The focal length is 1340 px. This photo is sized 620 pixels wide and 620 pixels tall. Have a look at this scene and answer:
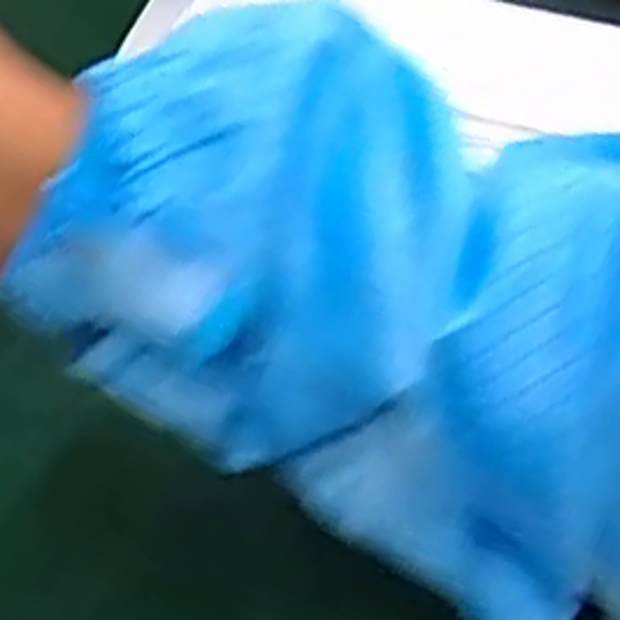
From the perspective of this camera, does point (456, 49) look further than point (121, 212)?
Yes

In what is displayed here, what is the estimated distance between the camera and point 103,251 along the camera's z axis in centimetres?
26.9

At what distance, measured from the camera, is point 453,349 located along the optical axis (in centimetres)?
25.9

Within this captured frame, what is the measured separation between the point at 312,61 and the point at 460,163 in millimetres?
38

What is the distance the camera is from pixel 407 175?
275mm

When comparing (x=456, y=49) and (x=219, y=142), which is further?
(x=456, y=49)

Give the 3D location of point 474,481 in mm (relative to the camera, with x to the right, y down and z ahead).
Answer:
(32, 33, 264)

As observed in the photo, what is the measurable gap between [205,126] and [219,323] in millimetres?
40

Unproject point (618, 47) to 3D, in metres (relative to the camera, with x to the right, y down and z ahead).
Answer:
(0.120, -0.101, 0.510)

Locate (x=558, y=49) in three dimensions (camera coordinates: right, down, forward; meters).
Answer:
(0.098, -0.103, 0.522)

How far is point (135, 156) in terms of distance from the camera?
27.0 centimetres

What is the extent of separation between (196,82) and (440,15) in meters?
0.278

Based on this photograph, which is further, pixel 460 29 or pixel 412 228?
pixel 460 29

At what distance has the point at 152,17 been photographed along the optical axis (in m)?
0.546

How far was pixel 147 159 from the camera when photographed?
0.881 ft

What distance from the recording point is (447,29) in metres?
0.539

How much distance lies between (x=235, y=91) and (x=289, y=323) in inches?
1.92

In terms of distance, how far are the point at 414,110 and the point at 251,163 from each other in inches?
1.65

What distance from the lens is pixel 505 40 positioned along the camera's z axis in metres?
0.529

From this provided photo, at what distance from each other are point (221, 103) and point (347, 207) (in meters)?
0.033

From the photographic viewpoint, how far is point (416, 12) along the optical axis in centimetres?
53.8
